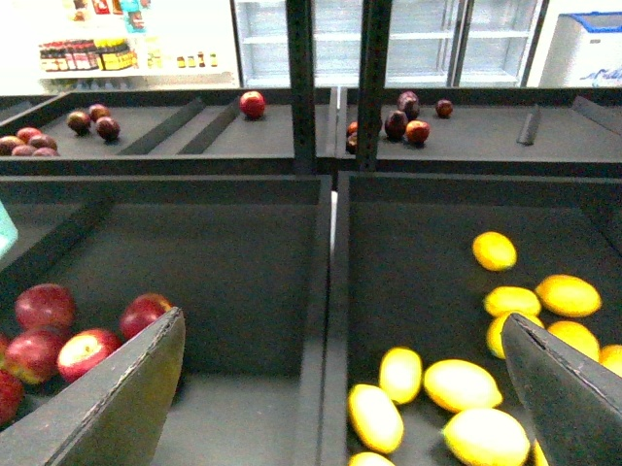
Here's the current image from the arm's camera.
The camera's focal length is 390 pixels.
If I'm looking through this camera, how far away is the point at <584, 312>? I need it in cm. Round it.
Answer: 59
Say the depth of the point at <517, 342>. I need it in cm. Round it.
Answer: 9
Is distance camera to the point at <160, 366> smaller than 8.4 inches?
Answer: Yes.
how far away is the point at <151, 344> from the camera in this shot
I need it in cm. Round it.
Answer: 8
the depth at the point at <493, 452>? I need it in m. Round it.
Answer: 0.39
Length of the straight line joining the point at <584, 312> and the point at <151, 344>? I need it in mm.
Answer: 684
